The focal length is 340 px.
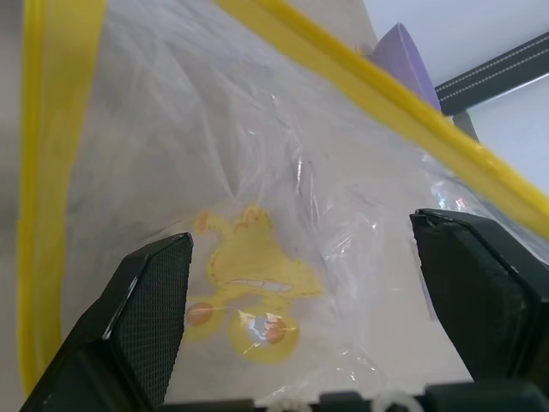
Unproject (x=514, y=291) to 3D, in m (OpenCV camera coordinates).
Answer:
(0.044, 0.015, 0.060)

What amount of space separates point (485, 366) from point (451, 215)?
34 millimetres

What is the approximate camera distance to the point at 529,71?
0.687 m

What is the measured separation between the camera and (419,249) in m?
0.095

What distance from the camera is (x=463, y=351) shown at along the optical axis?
0.074m

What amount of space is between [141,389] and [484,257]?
73 millimetres

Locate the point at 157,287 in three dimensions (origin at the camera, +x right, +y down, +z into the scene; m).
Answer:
(-0.026, 0.019, 0.078)

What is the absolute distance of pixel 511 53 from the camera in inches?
26.69

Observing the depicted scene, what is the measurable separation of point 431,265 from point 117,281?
0.250ft

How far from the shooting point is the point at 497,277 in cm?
6.3

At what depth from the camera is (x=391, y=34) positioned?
0.418 metres

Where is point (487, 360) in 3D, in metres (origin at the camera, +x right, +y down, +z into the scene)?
(0.043, 0.031, 0.067)

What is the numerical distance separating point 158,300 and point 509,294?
7.2cm

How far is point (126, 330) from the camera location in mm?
63

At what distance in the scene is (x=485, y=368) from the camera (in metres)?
0.068

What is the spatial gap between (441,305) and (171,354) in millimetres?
68

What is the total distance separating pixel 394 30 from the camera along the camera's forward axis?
42.2 cm

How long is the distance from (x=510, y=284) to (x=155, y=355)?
0.073m
